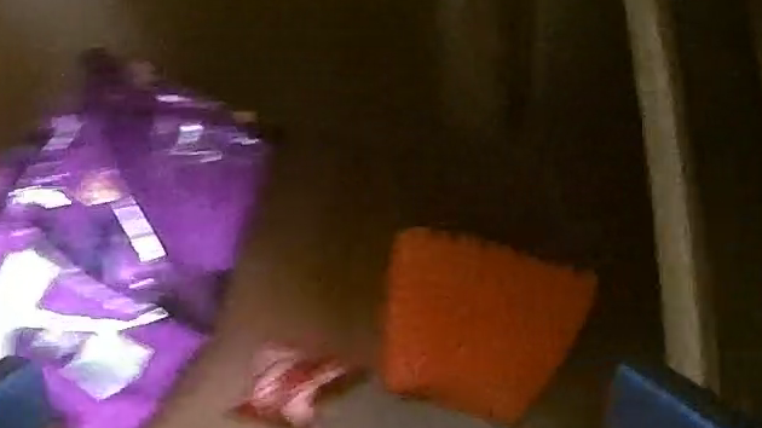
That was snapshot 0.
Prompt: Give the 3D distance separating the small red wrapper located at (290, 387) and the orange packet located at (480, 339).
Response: My estimate is 10.2cm.

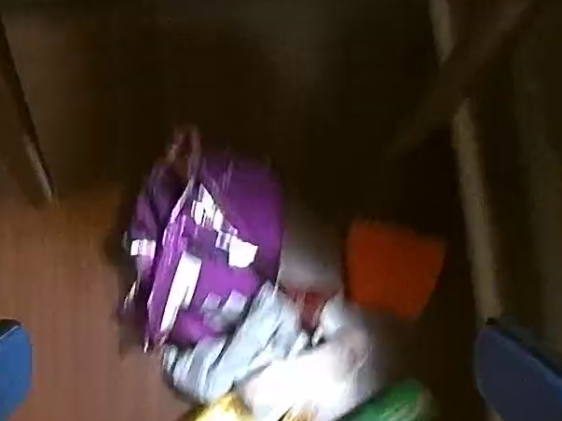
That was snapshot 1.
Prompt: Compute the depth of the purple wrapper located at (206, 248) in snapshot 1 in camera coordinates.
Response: The camera is 63.5cm from the purple wrapper located at (206, 248) in snapshot 1.

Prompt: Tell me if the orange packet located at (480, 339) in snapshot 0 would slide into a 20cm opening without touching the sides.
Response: Yep

